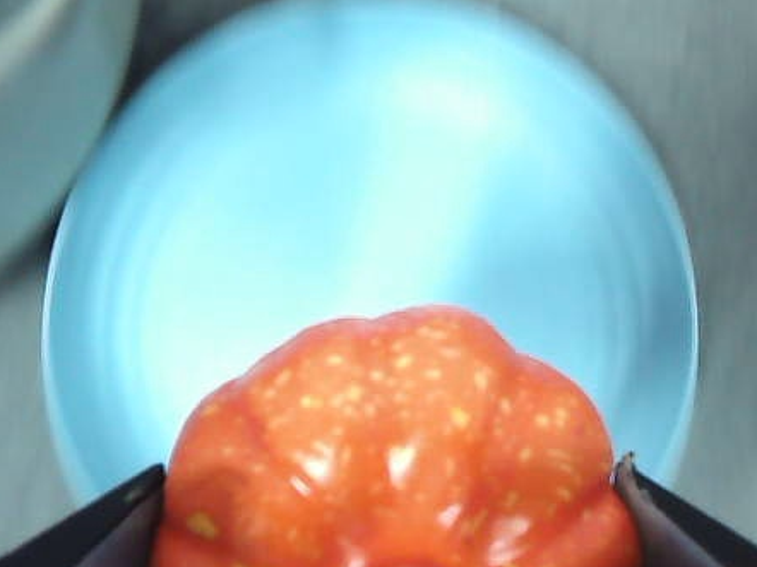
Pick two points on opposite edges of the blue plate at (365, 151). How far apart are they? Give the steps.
True size ≈ 19.5 cm
Edges: (55, 249), (681, 229)
Size in pixels = sqrt((681 - 55)^2 + (249 - 229)^2) = 626 px
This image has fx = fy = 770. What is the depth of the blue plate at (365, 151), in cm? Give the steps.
Depth = focal length * true size / size in pixels = 770 * 19.5 / 626 = 24.0 cm
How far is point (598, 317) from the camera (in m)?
0.257
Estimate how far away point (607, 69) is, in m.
0.266
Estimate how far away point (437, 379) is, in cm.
10.7
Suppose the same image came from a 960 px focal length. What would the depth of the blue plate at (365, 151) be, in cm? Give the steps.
Depth = focal length * true size / size in pixels = 960 * 19.5 / 626 = 29.9 cm
